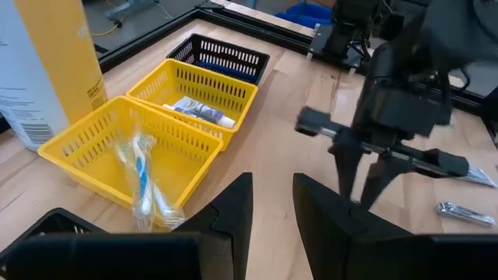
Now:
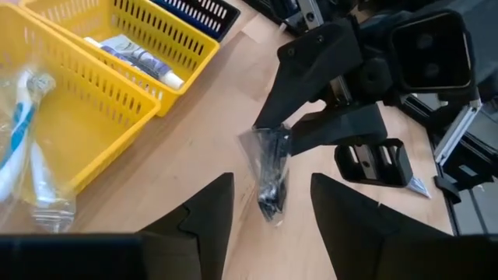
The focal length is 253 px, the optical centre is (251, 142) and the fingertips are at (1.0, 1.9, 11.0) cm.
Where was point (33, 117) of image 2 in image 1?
[147, 165]
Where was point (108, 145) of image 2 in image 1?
[193, 177]
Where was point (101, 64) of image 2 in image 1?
[178, 121]
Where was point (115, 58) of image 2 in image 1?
[185, 115]
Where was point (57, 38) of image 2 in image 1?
[149, 110]
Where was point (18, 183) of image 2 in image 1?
[151, 205]
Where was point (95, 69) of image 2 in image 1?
[175, 126]
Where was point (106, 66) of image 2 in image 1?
[182, 122]
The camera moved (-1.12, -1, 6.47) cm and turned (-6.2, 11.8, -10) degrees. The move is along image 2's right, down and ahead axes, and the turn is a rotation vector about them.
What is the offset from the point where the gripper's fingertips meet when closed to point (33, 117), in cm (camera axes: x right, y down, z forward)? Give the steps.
Same point in image 1: (147, 165)
Lens distortion: small
Without the rotation = (147, 165) rotated by (6.2, -11.8, 10) degrees = (79, 113)
Disparity in x = 79 - 33 = 46 px
Pixels from centre = 79 - 251 = -172 px
Depth = (focal length × move right - pixels from centre × move ahead) / disparity = (253 × (-1.12) - (-172) × 6.47) / 46 = (-283.36 - (-1112.84)) / 46 = 829.48 / 46 = 18.0 cm
Right of the camera ≈ -15.7 cm
Down from the camera ≈ -1.8 cm
From the fingertips = (right, down, depth) - fingertips = (-15.7, -1.8, 18.0) - (1.0, 1.9, 11.0) = (-16.7, -3.7, 7.0) cm
Between the fingers? no
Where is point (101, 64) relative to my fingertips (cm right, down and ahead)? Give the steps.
Same point in image 1: (178, 121)
Lens distortion: small, but the point shifts too little to triangulate reliably
Depth by eye ≈ 21.2 cm
Right of the camera = (x - centre x) × depth / focal length = (101 - 251) × 21.2 / 253 = -12.6 cm
Down from the camera = (y - centre y) × depth / focal length = (64 - 142) × 21.2 / 253 = -6.5 cm
From the fingertips = (right, down, depth) - fingertips = (-12.6, -6.5, 21.2) - (1.0, 1.9, 11.0) = (-13.6, -8.4, 10.2) cm
Between the fingers? no
